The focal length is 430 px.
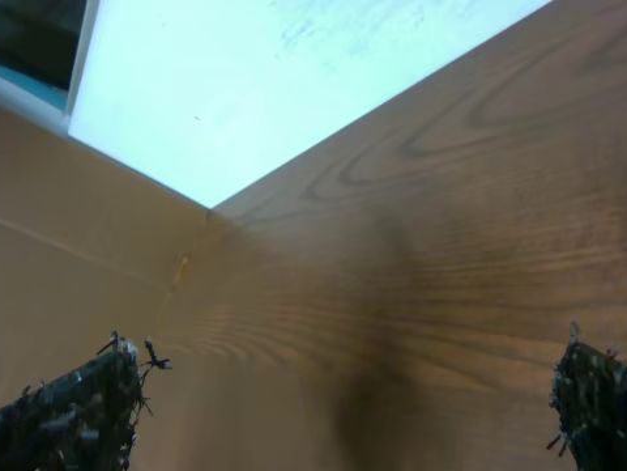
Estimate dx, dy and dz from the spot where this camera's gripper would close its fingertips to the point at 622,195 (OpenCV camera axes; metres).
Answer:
(0.180, -0.058, 0.147)

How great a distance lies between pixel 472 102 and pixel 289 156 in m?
0.401

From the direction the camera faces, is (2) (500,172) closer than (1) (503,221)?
No

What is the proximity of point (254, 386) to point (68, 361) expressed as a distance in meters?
0.576

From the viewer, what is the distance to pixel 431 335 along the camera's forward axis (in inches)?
12.35

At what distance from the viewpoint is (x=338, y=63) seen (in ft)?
1.720

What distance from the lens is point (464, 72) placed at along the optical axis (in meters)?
0.438

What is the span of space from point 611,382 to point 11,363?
100.2 cm

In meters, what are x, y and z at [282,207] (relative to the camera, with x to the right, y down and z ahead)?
(-0.048, -0.045, 0.681)

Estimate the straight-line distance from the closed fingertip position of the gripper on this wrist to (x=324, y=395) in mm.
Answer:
310

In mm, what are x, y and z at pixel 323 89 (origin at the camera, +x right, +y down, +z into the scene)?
(14, -198, 575)

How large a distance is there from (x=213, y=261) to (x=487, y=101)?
0.617m

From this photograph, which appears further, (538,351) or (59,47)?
(59,47)

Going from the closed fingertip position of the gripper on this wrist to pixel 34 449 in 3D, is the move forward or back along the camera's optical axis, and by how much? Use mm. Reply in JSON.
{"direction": "back", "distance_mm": 26}

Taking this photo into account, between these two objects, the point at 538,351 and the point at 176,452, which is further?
the point at 176,452

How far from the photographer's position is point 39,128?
0.919m

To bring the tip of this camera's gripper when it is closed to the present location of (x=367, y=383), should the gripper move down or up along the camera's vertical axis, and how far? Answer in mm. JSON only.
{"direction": "down", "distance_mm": 87}

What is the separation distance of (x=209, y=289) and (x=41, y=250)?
0.378 metres

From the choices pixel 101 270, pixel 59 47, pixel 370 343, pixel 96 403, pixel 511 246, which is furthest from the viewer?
pixel 101 270

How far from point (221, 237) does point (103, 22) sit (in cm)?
42.9

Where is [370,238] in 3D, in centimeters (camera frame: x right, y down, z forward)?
(6.0, 0.3, 44.1)

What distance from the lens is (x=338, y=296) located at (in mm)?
438

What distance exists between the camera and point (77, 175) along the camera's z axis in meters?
0.939

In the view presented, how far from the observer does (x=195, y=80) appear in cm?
64.9

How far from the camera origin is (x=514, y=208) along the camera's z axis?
0.305m

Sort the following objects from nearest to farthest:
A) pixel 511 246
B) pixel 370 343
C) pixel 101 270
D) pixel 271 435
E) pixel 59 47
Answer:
1. pixel 511 246
2. pixel 370 343
3. pixel 271 435
4. pixel 59 47
5. pixel 101 270

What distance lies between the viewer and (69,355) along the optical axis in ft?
2.884
